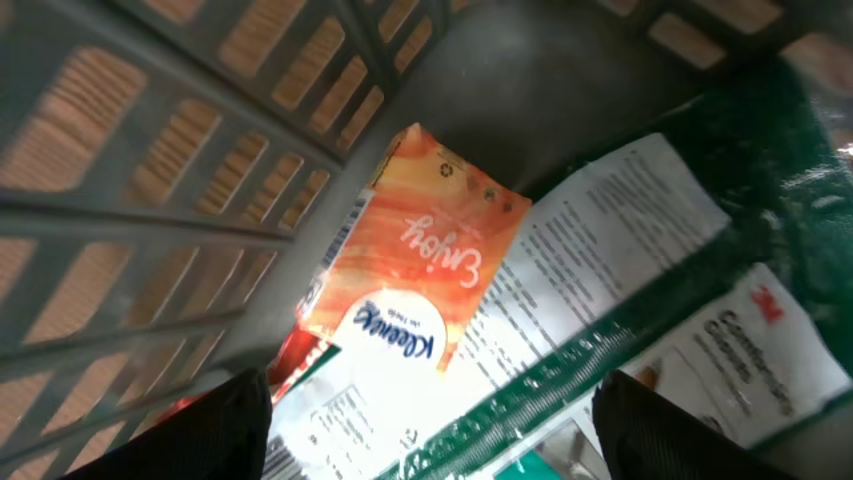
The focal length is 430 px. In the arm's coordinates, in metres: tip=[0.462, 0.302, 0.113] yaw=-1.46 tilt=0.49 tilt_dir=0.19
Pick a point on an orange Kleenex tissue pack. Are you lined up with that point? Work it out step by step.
Orange Kleenex tissue pack: at (409, 264)
Where the gripper would land: (432, 347)
Offset right in the image: about -0.007 m
Offset up in the image: about 0.027 m
Image right, in the arm's axes = (cos(yaw), sin(yaw)) = (cos(-1.46), sin(-1.46)) = (0.111, -0.994)
Image up, in the arm's axes = (-sin(yaw), cos(yaw)) = (0.994, 0.111)
Move = offset right * image right + offset up * image up = -0.007 * (0.111, -0.994) + 0.027 * (0.994, 0.111) = (0.026, 0.010) m
Goal = tip + move = (0.462, 0.302) + (0.026, 0.010) = (0.488, 0.312) m
Length of the move = sqrt(0.026^2 + 0.010^2) = 0.028 m
Lined up (within 0.02 m)? 0.028 >= 0.02, so no
